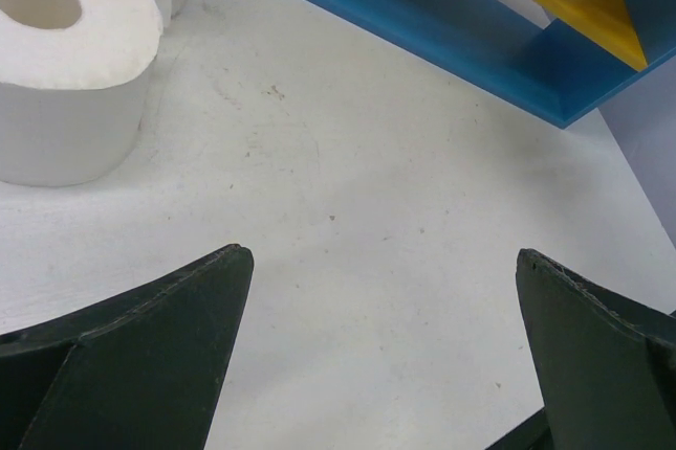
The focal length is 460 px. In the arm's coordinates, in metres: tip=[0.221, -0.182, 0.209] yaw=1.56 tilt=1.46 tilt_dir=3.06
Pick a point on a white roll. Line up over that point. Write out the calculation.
White roll: pixel (49, 62)
Where the gripper would land: (220, 363)
Gap right in the image: about -0.130 m
Gap up in the image: about 0.106 m
Image right, in the arm's axes = (cos(yaw), sin(yaw)) = (cos(1.56), sin(1.56)) = (0.011, 1.000)
Image up, in the arm's axes = (-sin(yaw), cos(yaw)) = (-1.000, 0.011)
Move = gap right * image right + gap up * image up = -0.130 * (0.011, 1.000) + 0.106 * (-1.000, 0.011) = (-0.107, -0.129) m
New position = tip + move = (0.221, -0.182) + (-0.107, -0.129) = (0.114, -0.311) m
Length of the move = sqrt((-0.107)^2 + (-0.129)^2) = 0.168 m
Lined up to begin with (within 0.02 m)? 0.168 >= 0.02, so no
